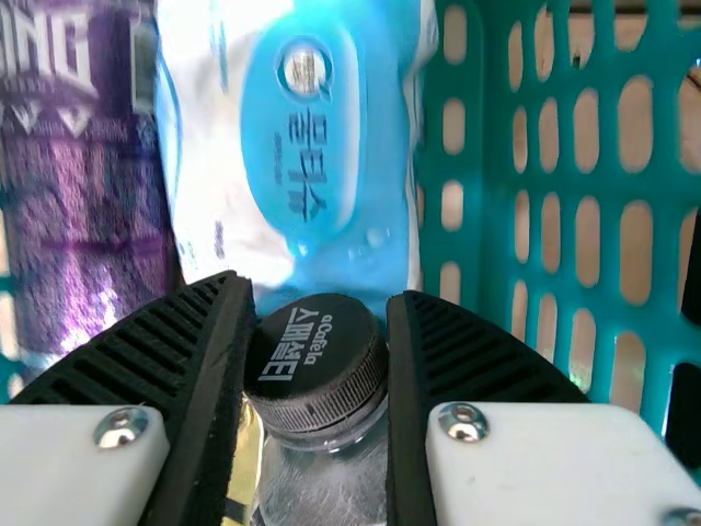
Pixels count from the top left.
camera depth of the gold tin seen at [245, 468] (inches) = 6.6
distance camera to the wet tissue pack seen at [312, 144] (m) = 0.154
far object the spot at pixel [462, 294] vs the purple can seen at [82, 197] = spot at pixel [462, 294]
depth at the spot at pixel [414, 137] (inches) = 6.1
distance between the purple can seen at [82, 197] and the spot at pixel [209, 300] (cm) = 6.6
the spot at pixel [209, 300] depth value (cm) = 11.5
